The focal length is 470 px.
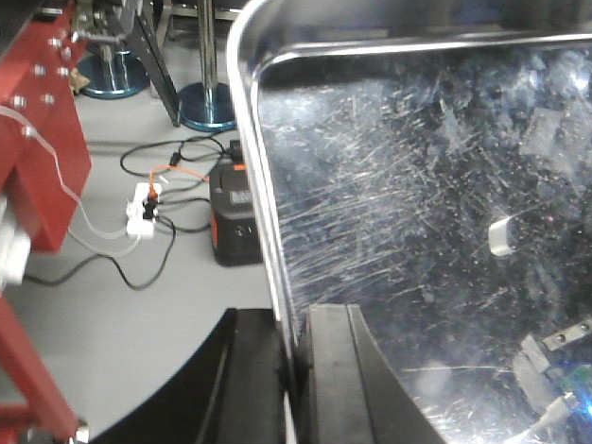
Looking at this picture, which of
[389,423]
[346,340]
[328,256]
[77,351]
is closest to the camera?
[389,423]

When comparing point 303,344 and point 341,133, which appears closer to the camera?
point 303,344

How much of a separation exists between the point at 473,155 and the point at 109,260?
1.183 meters

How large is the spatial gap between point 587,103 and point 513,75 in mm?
45

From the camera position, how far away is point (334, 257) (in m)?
0.167

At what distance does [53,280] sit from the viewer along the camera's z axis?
1.166 metres

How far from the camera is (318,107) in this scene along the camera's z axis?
0.181m

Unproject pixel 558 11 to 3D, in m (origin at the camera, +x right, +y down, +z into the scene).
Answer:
(0.125, -0.100, 0.223)

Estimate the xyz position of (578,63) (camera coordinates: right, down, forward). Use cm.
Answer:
(13.7, -7.7, 23.0)

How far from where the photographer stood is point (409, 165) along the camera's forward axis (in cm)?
18.6

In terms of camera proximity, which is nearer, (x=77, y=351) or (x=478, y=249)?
(x=478, y=249)

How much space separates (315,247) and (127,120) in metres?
1.648

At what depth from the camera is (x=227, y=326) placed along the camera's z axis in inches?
4.08

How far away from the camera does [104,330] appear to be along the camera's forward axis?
43.35 inches

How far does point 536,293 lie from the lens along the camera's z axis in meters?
0.204

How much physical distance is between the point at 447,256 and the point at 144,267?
1.122 meters

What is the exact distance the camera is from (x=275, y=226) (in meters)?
0.159

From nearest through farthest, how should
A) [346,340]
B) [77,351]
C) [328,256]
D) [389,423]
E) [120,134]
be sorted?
[389,423] < [346,340] < [328,256] < [77,351] < [120,134]

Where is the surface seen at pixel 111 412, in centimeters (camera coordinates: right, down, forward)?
(-41.6, 42.9, 106.7)

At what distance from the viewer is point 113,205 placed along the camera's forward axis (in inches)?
54.04

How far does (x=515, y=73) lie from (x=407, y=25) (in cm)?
5.7

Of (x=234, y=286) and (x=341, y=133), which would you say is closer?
(x=341, y=133)
